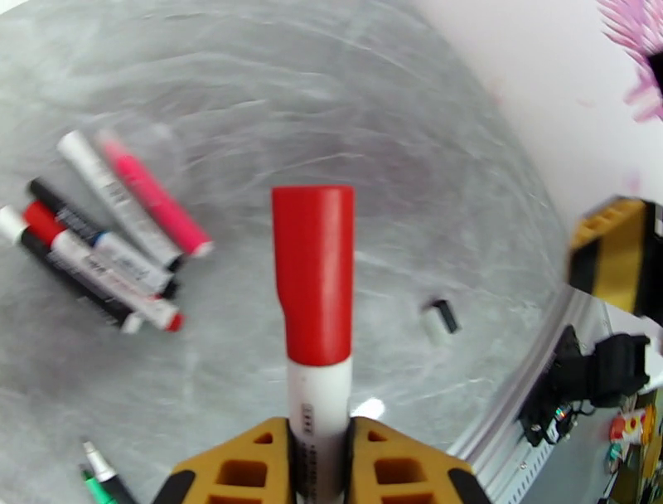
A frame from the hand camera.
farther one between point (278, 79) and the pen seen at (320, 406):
point (278, 79)
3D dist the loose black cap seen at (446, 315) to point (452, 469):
10.0 in
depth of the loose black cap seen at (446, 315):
11.8 in
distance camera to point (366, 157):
12.9 in
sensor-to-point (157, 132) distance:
9.5 in
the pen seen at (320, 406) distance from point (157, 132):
10.0 in
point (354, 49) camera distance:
14.8 in
